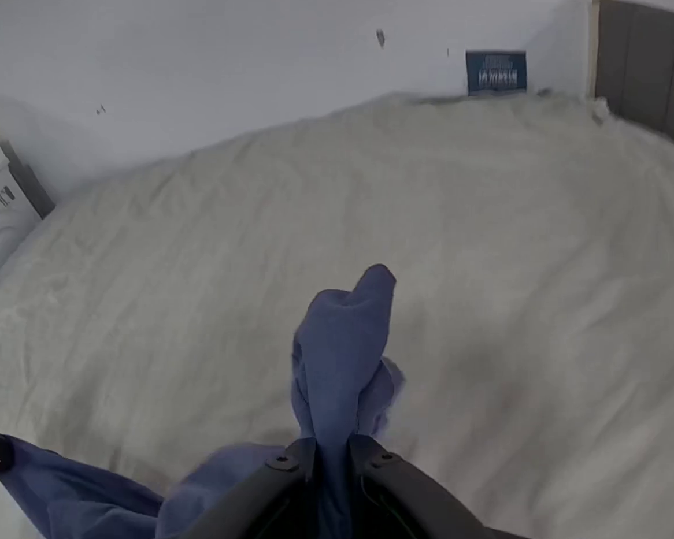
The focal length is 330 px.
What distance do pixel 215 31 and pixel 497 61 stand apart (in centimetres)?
79.0

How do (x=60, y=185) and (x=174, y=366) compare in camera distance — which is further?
(x=60, y=185)

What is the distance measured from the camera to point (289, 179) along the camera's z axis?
56.5 centimetres

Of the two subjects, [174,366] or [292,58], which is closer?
[174,366]

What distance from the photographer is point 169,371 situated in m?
0.32

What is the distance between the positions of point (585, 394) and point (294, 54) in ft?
3.19

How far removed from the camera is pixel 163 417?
0.923 ft

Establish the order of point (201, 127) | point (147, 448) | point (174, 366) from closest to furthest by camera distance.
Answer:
point (147, 448) < point (174, 366) < point (201, 127)

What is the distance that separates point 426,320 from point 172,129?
1.07 meters

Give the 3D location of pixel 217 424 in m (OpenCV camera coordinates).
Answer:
(-0.111, 0.141, 0.266)

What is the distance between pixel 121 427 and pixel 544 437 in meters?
0.41

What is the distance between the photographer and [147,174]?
2.963 ft

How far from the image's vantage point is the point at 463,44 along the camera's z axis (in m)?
0.72

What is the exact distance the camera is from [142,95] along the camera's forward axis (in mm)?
876

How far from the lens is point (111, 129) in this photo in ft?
3.15

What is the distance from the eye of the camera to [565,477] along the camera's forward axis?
16.9 centimetres

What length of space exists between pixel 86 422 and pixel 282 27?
96.9cm

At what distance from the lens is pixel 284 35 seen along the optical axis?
0.76 metres

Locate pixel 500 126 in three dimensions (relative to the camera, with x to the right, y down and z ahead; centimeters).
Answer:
(31.5, -28.3, 55.4)

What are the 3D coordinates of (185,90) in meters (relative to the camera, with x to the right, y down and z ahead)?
(-0.472, -0.572, 0.876)

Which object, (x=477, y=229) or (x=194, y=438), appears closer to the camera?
(x=194, y=438)

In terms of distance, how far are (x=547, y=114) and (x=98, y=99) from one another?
1354 millimetres

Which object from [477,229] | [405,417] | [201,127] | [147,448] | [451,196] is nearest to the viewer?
[405,417]
